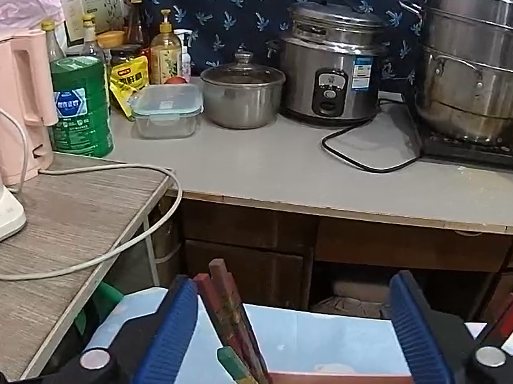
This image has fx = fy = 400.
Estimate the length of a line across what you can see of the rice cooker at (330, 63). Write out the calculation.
Physical span: about 22.3 cm
Endpoints: (281, 57), (379, 70)
Apparent span = sqrt((379 - 281)^2 + (70 - 57)^2) = 99 px
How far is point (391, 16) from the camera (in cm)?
101.9
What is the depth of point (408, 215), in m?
0.615
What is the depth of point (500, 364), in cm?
7.3
